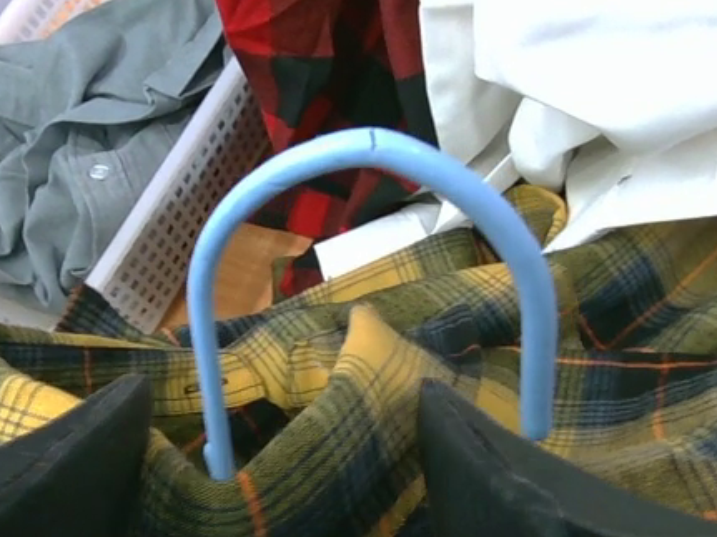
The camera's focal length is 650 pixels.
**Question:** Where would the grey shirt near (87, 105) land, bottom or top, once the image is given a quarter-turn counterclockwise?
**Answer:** Bottom.

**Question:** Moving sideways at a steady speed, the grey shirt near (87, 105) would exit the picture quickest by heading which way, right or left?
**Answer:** Left.

